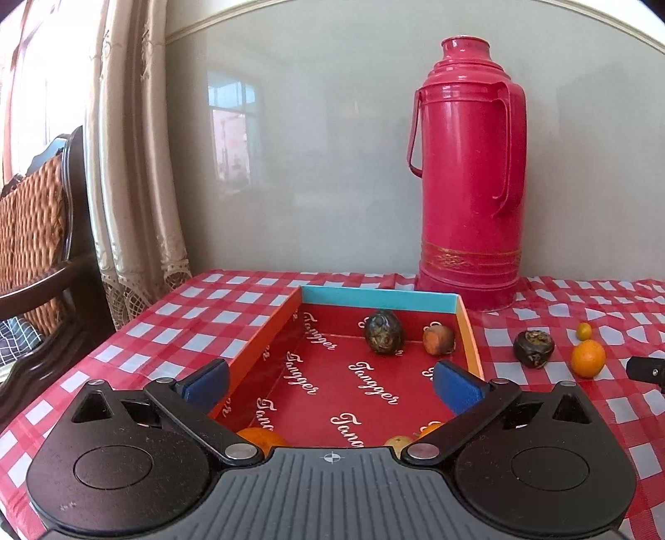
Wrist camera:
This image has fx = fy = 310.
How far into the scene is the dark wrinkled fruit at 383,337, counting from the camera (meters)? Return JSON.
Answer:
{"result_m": 0.291}
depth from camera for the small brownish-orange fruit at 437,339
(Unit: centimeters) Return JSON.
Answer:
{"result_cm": 28.1}
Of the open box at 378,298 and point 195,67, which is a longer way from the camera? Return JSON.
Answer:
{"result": "point 195,67"}
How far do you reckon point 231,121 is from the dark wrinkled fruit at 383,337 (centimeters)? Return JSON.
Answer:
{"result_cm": 48.8}
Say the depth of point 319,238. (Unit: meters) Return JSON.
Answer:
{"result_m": 0.554}
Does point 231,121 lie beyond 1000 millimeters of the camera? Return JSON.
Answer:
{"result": false}
